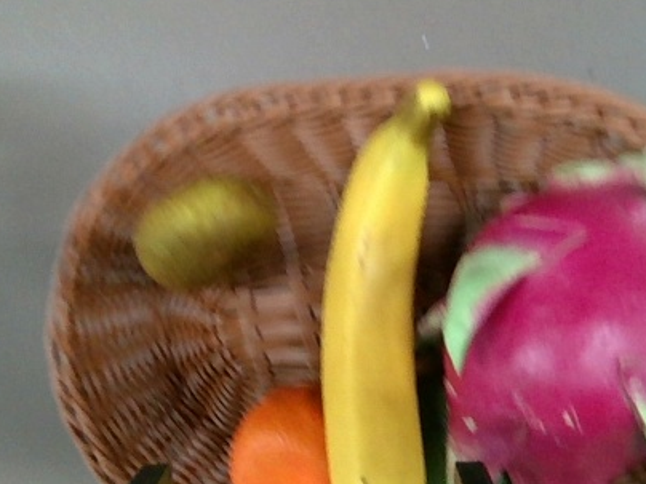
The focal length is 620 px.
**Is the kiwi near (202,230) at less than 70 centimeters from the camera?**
Yes.

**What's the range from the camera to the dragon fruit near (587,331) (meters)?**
0.197 meters.

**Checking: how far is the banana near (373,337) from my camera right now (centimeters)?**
26.4 centimeters.

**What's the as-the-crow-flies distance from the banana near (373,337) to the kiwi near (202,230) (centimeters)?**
9.5 centimeters.

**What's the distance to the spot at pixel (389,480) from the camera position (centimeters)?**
24.2 centimeters.

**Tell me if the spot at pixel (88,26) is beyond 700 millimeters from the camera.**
No.

